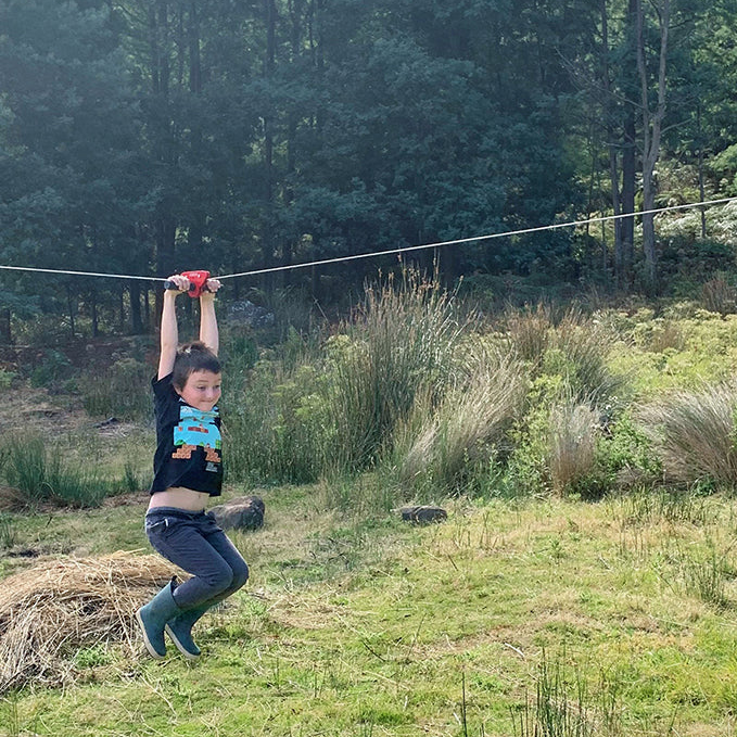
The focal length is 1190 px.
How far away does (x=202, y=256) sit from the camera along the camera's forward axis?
1036 inches

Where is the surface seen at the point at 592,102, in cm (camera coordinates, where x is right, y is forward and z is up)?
(462, 2482, 548)

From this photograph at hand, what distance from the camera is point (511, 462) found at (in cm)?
847

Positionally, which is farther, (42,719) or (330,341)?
(330,341)

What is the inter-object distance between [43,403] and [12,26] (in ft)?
27.0

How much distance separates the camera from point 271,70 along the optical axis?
2659 cm

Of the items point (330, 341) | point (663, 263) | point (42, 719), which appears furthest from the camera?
point (663, 263)

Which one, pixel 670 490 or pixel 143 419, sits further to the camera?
pixel 143 419

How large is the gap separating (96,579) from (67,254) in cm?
1829

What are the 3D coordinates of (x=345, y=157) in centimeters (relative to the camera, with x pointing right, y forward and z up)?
(-48, 2506, 439)

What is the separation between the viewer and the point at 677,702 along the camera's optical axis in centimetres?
415

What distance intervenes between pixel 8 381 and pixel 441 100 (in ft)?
34.1

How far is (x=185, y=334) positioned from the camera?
19627 mm

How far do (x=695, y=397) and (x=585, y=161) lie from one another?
861 inches

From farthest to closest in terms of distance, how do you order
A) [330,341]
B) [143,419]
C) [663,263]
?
1. [663,263]
2. [143,419]
3. [330,341]

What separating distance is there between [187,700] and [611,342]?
722 centimetres

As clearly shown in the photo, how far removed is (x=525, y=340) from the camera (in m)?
10.5

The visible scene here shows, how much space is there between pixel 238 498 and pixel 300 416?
59.6 inches

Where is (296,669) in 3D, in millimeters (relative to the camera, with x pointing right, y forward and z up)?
(-290, 4767, -1218)

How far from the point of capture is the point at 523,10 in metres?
25.6

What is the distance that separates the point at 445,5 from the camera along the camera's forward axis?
24.6 meters

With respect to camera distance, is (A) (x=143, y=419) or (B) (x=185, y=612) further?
(A) (x=143, y=419)

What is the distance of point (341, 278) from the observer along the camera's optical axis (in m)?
25.5
